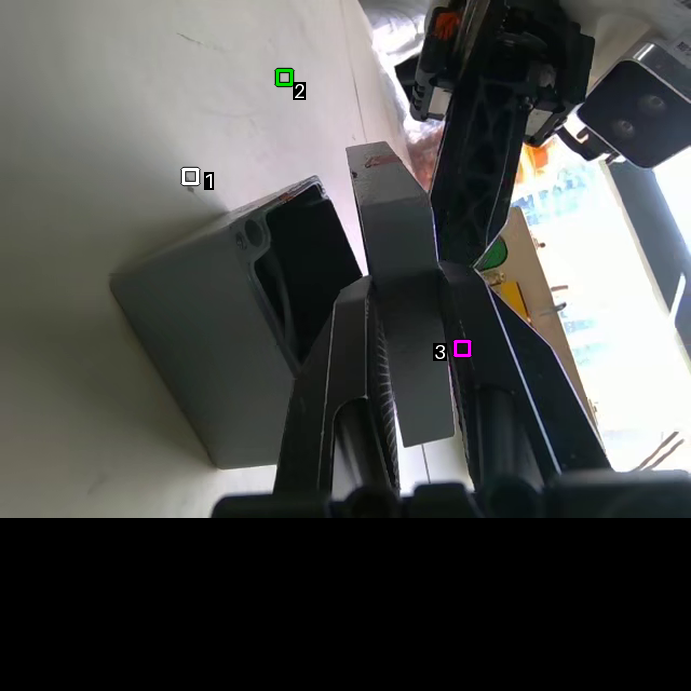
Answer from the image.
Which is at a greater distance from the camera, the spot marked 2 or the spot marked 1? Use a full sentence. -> Seen from the camera, of the spot marked 2 and the spot marked 1 the further one is the spot marked 2.
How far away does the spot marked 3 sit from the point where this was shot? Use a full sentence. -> From where the picture was taken, the spot marked 3 is about 6.8 centimeters away.
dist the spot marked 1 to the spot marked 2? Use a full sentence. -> Between the spot marked 1 and the spot marked 2, the distance is 14.3 centimeters.
